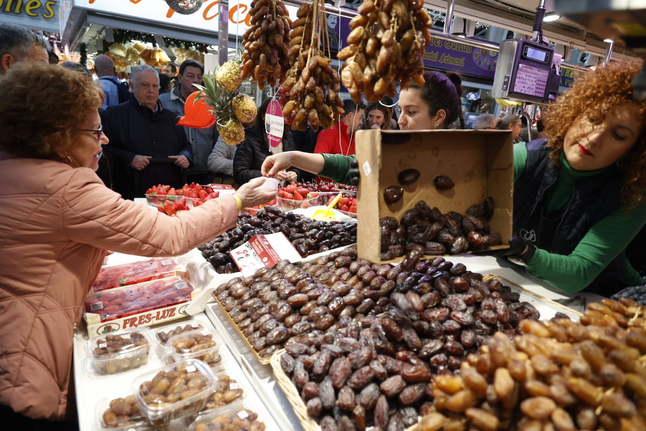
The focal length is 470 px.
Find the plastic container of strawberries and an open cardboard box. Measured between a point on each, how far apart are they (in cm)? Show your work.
Plastic container of strawberries: pixel (139, 297), depth ≈ 131.1 cm
Open cardboard box: pixel (433, 160), depth ≈ 107.6 cm
Offset in the image plane ≈ 84.8 cm
Depth offset = 131.1 - 107.6 = 23.5 cm
Straight-line distance = sqrt(offset in the image plane^2 + depth offset^2) = sqrt(84.8^2 + 23.5^2) = 88.0 cm
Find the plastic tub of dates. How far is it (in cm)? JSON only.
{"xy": [174, 391], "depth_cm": 96.3}
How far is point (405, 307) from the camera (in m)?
0.995
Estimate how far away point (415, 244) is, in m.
0.992
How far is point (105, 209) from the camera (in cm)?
101.5
